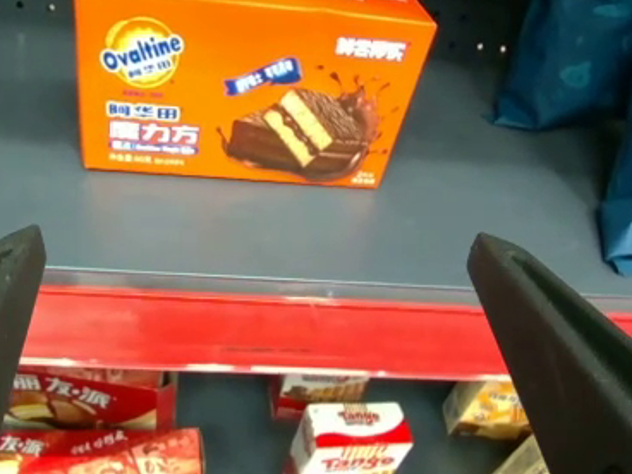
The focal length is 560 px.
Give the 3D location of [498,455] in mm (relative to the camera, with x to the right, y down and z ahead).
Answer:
(217, 265, 709)

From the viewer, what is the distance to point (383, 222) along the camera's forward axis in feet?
1.077

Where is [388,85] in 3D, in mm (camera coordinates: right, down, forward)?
(36, -79, 308)

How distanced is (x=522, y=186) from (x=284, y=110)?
173 millimetres

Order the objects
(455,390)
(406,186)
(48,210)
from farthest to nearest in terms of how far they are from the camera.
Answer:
(455,390) → (406,186) → (48,210)

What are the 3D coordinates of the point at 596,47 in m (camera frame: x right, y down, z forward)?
(0.183, -0.126, 0.415)

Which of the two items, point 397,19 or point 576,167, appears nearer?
point 397,19

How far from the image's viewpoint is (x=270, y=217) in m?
0.311

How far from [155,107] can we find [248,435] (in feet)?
1.501

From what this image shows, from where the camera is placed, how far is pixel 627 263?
339mm

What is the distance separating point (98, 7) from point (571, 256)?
28.2 cm

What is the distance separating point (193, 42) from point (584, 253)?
9.64 inches

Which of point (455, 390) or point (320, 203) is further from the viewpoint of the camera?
point (455, 390)

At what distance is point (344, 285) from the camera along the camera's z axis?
282 mm

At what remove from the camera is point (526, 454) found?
1.975ft

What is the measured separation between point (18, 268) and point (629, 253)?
33.1 centimetres

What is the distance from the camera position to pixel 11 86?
0.369m

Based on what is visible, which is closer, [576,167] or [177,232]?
[177,232]

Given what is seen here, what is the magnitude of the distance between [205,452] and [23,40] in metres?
0.456

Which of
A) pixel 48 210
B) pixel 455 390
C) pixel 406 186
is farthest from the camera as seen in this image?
pixel 455 390

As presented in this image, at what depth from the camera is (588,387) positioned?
9.0cm

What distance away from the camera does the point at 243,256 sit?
0.282 metres

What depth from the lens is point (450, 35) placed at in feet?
1.775
